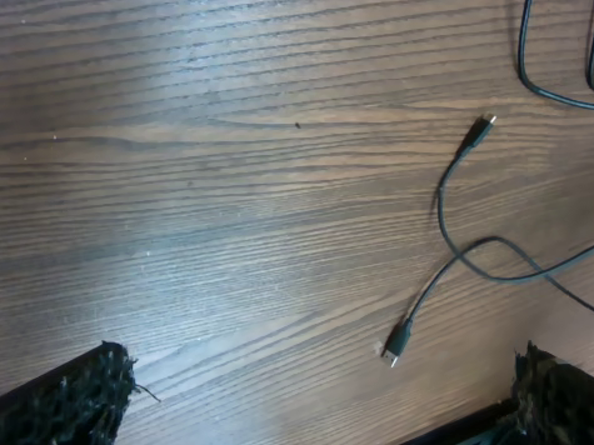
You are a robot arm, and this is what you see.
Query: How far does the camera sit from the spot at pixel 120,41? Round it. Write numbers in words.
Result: twenty-three centimetres
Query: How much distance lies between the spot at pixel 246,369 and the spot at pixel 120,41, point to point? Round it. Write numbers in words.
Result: twenty-five centimetres
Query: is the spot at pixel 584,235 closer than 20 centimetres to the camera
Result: no
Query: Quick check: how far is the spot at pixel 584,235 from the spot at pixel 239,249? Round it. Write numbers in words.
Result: thirty-eight centimetres
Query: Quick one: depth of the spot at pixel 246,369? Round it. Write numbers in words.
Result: thirty-four centimetres
